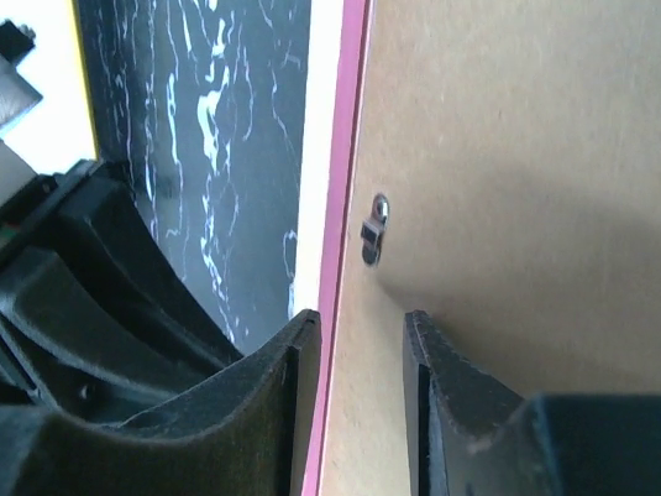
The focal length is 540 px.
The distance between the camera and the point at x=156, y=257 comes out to 20.4 cm.
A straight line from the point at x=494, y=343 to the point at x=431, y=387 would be 5.2 cm long.
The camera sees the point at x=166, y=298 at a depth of 20.4 cm.
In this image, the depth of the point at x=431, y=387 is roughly 9.0 cm.
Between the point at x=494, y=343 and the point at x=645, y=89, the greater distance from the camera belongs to the point at x=494, y=343.
